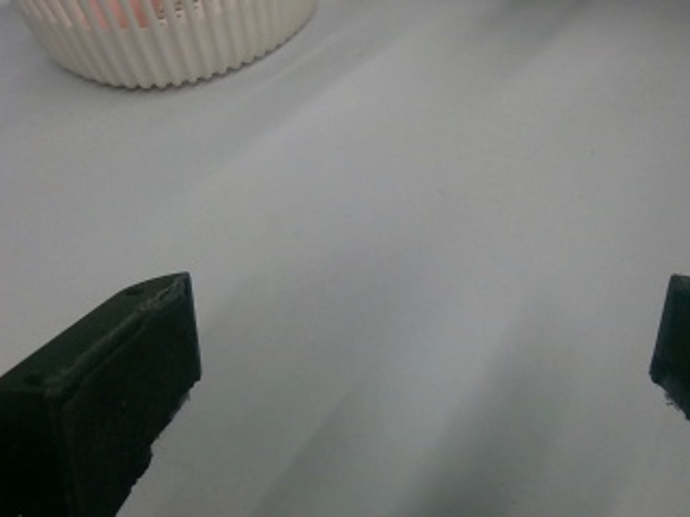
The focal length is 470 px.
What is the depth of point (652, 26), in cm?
27.3
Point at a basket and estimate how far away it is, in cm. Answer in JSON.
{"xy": [164, 42], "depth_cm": 19.9}
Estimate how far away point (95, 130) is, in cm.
20.5
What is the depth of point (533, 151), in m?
0.205
